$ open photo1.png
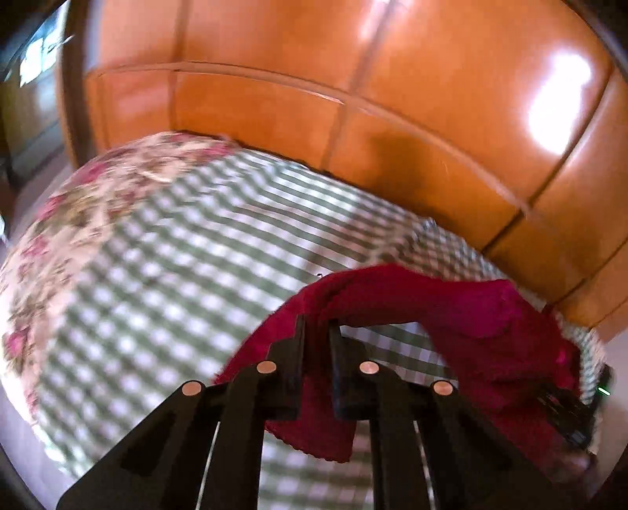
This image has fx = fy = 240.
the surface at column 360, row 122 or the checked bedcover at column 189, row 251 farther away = The surface at column 360, row 122.
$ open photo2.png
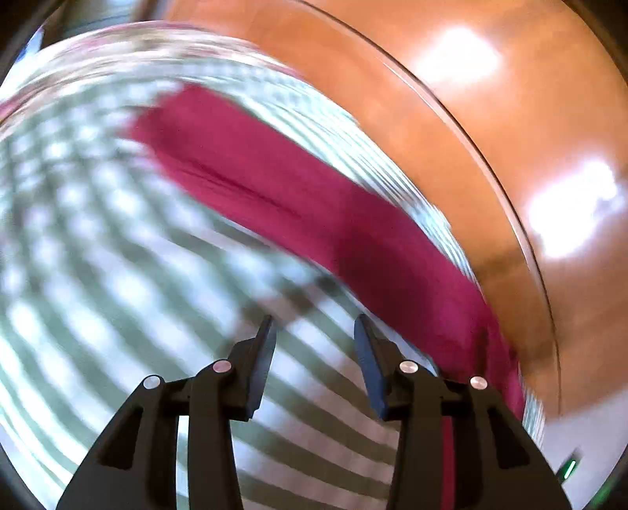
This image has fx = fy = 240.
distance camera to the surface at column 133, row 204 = 4 in.
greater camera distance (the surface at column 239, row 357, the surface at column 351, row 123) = The surface at column 351, row 123.
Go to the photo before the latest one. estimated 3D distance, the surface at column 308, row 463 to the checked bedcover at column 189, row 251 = 10 in.
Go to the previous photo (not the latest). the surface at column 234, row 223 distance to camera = 12 in.
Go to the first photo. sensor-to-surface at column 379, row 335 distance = 10 in.
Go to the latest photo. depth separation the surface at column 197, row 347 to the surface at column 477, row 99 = 7 in.
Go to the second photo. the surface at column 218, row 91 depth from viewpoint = 8 in.
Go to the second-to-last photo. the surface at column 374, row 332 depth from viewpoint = 10 in.
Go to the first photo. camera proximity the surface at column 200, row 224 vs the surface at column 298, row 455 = The surface at column 298, row 455.
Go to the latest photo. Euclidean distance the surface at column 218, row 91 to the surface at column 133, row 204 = 7 in.
